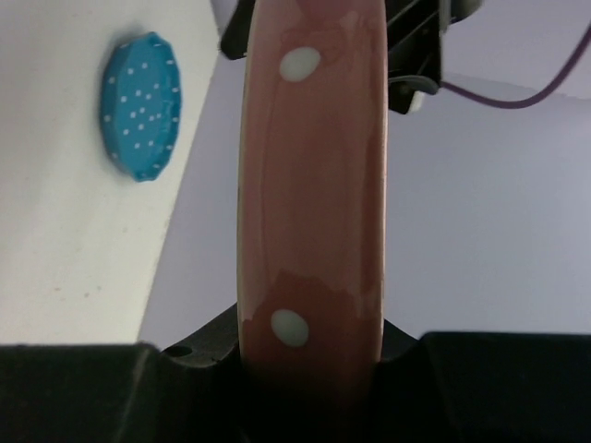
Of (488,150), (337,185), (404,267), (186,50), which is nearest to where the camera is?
(337,185)

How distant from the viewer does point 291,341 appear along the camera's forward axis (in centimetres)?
6.5

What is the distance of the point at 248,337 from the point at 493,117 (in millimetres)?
850

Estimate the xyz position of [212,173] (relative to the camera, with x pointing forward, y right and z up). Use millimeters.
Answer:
(726, -174, 100)

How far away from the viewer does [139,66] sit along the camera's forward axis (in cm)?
46.1

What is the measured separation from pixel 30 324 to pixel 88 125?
21.7 cm

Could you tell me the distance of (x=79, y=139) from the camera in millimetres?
388

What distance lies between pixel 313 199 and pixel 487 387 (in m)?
0.040

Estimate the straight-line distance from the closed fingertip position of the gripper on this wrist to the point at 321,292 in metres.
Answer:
0.086

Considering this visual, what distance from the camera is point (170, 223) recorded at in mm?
697

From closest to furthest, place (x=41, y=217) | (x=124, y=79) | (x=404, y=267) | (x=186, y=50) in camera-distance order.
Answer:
(x=41, y=217) < (x=124, y=79) < (x=186, y=50) < (x=404, y=267)

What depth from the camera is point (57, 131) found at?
1.156 ft

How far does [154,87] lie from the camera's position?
0.512m

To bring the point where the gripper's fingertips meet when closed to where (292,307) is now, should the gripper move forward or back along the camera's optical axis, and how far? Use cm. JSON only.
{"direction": "back", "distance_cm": 8.4}

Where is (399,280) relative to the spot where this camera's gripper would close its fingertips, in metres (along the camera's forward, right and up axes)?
(0.532, 0.188, -0.082)

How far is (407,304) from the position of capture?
0.670 meters

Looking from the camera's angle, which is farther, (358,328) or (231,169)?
(231,169)

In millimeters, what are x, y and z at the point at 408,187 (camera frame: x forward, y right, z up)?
(722, 216, 72)

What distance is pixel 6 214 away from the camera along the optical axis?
0.312 m

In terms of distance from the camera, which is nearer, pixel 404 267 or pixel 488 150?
pixel 404 267

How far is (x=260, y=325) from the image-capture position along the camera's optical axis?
0.067m

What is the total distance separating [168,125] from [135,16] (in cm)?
16.3

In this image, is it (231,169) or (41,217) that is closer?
(41,217)

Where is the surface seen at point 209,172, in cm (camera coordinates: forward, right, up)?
(72.6, -18.2, 10.4)

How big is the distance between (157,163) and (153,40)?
171 millimetres

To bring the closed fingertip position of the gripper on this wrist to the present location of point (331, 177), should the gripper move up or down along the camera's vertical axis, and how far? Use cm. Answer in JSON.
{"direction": "up", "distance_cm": 3.1}
